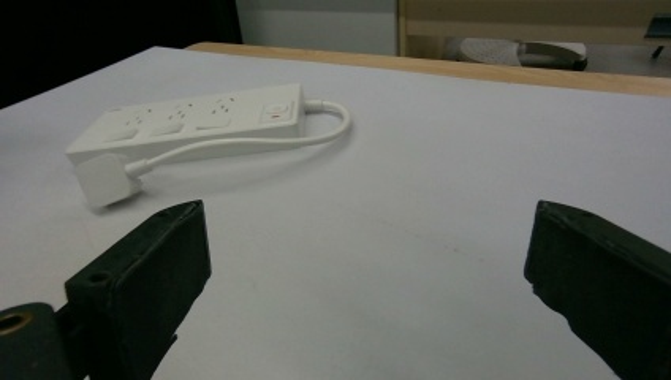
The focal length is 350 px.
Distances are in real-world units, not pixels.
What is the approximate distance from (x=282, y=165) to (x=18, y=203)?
23.0cm

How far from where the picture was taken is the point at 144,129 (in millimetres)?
317

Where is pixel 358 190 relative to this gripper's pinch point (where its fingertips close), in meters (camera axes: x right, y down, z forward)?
(0.008, -0.006, 0.136)

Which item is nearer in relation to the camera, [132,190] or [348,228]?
[348,228]

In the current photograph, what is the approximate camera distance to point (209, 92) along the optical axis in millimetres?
428

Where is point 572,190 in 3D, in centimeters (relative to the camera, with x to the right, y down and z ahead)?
(15.3, 0.1, 22.1)

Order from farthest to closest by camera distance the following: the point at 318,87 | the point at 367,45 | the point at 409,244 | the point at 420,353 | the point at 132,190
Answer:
the point at 367,45 > the point at 318,87 > the point at 132,190 > the point at 409,244 > the point at 420,353

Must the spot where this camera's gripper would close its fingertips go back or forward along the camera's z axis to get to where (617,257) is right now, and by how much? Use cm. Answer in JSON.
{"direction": "back", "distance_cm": 4.6}

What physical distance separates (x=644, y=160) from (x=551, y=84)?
0.168m

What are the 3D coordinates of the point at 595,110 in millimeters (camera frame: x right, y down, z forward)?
(221, -67, 289)

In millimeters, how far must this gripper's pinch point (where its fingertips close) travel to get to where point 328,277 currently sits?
92

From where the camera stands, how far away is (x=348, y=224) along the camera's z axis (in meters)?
0.224

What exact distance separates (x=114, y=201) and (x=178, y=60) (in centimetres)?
35.8

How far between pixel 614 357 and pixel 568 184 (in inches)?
7.43

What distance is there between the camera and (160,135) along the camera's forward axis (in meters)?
0.303

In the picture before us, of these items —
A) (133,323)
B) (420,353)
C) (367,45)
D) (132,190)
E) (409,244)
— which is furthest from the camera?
(367,45)

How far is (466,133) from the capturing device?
28.7 cm

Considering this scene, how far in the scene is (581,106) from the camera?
296 millimetres

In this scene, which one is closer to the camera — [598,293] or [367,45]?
[598,293]

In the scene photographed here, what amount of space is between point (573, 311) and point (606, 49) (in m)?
2.261

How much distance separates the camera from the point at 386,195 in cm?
24.1

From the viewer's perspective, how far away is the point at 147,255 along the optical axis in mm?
65

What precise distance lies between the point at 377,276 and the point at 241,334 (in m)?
0.077

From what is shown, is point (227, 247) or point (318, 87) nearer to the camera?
point (227, 247)

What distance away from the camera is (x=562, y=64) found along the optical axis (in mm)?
1648

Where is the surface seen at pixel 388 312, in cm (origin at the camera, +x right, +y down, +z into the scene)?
(2.7, 6.2, 17.2)

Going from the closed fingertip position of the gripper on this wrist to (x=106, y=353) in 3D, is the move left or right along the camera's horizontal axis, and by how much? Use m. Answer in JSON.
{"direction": "left", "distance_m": 0.048}
